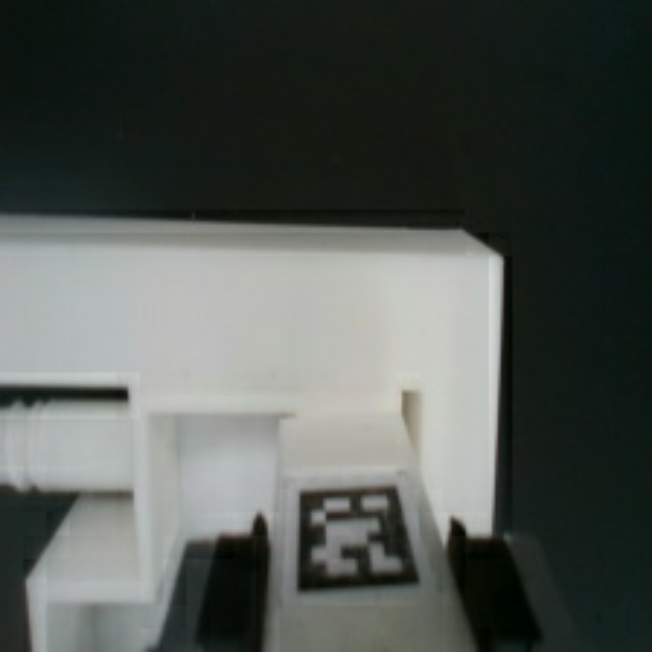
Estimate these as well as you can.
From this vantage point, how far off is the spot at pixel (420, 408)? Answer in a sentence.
The picture puts the spot at pixel (420, 408) at a depth of 11.7 centimetres.
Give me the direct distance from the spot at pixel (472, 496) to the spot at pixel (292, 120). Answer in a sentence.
The 3D distance between the spot at pixel (472, 496) and the spot at pixel (292, 120) comes to 7.7 centimetres.
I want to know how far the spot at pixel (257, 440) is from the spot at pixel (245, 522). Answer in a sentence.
Measured point to point, the spot at pixel (257, 440) and the spot at pixel (245, 522) are 1.6 centimetres apart.
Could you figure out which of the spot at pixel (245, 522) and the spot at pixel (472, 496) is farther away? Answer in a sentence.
Of the spot at pixel (245, 522) and the spot at pixel (472, 496), the camera is farther from the spot at pixel (245, 522).
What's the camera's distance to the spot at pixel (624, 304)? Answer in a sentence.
The distance from the camera to the spot at pixel (624, 304) is 14.4 centimetres.
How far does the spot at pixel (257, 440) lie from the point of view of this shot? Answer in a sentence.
By my estimate, the spot at pixel (257, 440) is 14.4 centimetres from the camera.
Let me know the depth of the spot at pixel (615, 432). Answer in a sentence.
The spot at pixel (615, 432) sits 14.9 centimetres from the camera.
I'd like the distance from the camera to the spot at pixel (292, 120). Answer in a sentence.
In camera coordinates, the spot at pixel (292, 120) has a depth of 13.5 centimetres.
